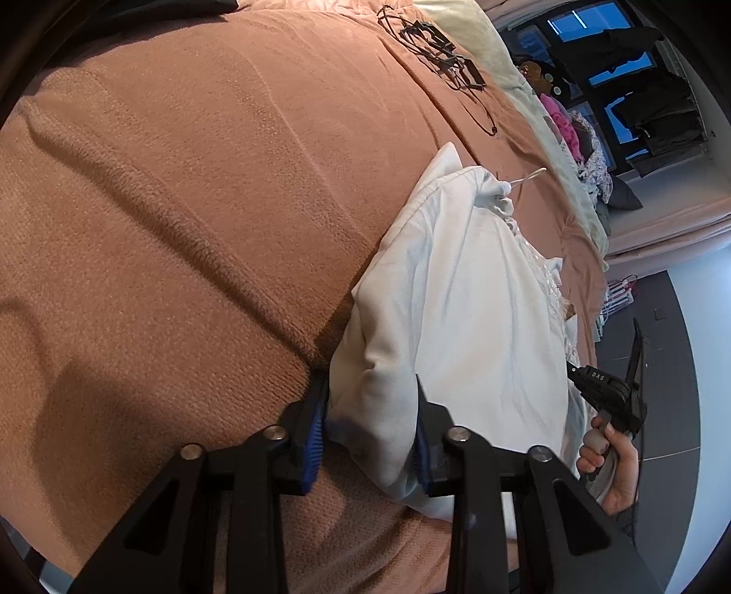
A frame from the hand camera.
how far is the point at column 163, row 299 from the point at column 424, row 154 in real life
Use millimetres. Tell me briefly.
approx 243 mm
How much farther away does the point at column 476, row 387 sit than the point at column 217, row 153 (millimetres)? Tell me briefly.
44 mm.
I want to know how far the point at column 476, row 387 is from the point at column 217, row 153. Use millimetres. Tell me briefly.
Straight line: 180 mm.
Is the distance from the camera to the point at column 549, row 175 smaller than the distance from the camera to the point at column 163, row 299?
No
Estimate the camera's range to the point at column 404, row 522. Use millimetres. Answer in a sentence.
The camera is 119 mm from the point at column 404, row 522.
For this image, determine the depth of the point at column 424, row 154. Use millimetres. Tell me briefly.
230 mm or so.
